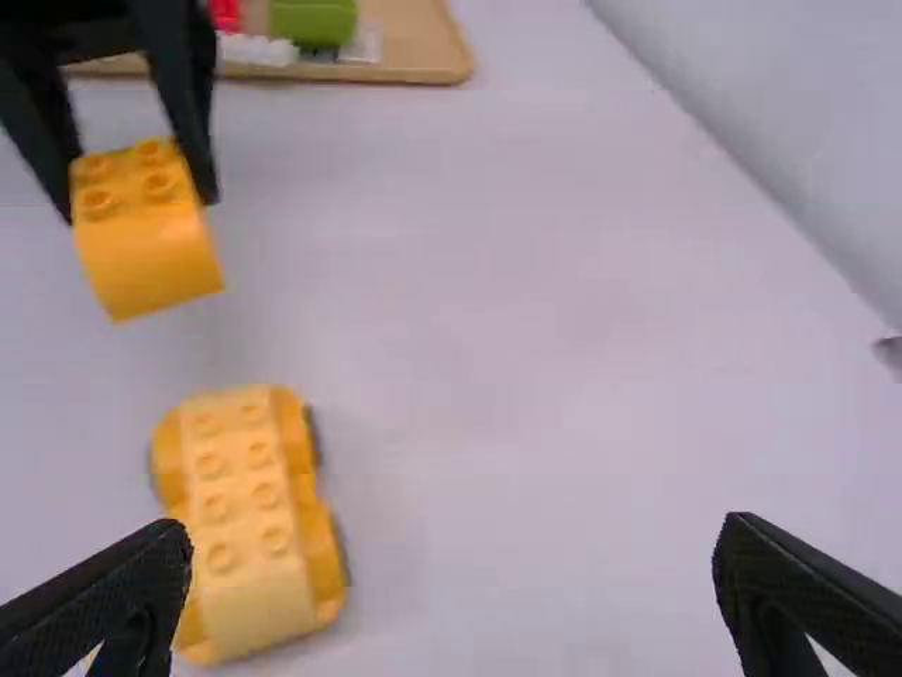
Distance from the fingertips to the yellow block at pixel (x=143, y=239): 5 inches.
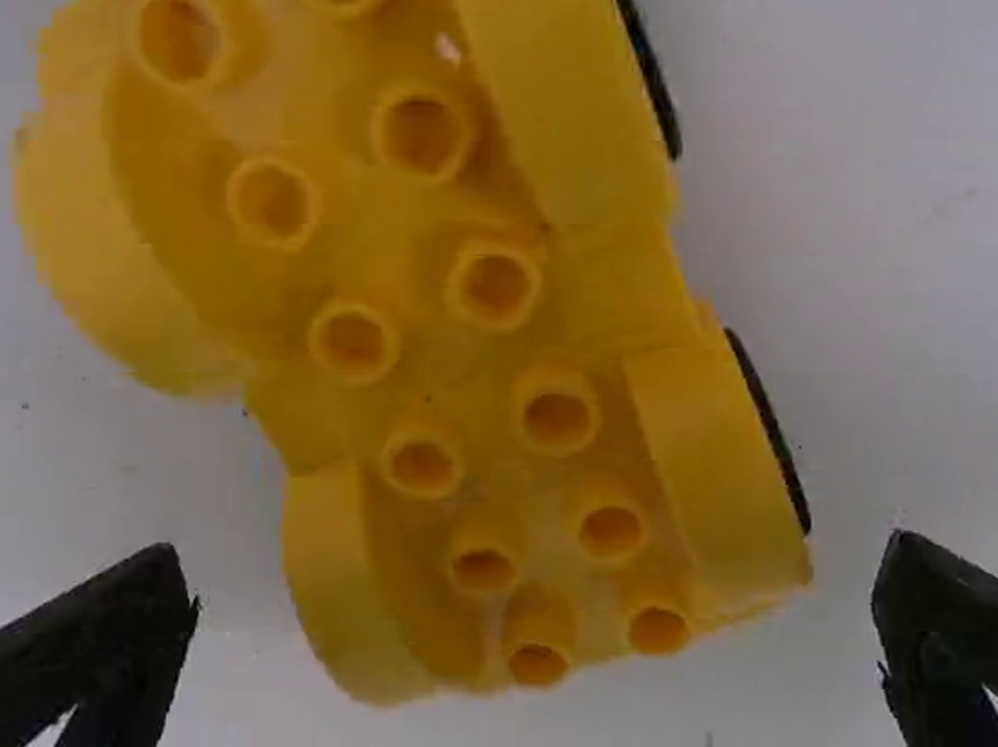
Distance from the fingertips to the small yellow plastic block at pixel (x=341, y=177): 2 inches.
